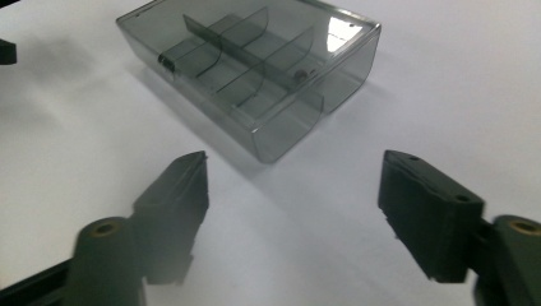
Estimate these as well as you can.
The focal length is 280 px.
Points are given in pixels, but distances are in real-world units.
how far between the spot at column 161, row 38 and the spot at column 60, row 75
~0.111 m.
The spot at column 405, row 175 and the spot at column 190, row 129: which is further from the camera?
The spot at column 190, row 129.
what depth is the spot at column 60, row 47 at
~0.311 m.
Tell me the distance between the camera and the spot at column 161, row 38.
~0.274 m.
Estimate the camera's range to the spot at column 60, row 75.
~0.281 m.
